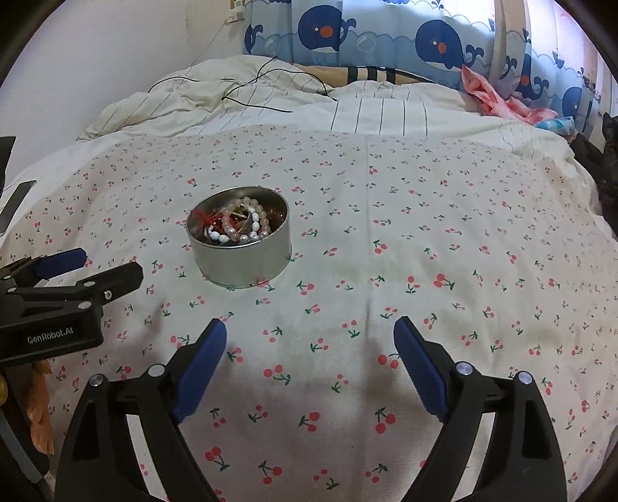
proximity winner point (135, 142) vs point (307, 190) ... Point (307, 190).
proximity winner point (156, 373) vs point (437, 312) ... Point (156, 373).
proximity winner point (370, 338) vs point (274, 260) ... Point (370, 338).
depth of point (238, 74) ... 641 millimetres.
